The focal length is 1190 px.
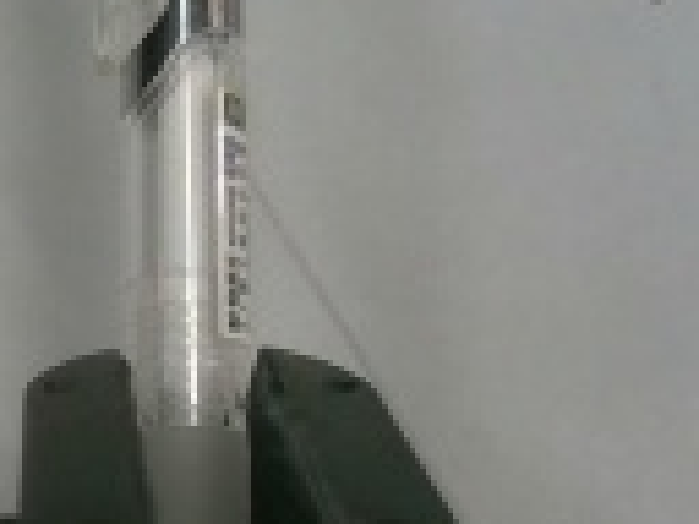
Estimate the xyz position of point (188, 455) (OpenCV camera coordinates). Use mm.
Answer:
(-12, 15, 88)

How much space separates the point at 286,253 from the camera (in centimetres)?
15.5

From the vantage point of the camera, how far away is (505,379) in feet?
0.503

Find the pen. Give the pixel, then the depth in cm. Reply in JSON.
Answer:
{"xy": [188, 144], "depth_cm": 9.2}

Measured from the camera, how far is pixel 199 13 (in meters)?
0.096

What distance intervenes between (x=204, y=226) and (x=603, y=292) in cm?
8.1

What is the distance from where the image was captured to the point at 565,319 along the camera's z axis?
0.157 metres

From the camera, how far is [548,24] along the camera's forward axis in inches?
6.78

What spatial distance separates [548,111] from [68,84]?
0.208 feet

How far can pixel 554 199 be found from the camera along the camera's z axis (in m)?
0.163

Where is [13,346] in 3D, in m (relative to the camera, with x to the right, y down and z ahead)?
(-0.042, 0.010, 0.145)

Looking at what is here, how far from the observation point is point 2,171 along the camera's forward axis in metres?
0.153

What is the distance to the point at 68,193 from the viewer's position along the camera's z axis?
15.3 centimetres

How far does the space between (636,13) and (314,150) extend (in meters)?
0.048

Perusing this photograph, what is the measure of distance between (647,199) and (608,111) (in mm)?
13
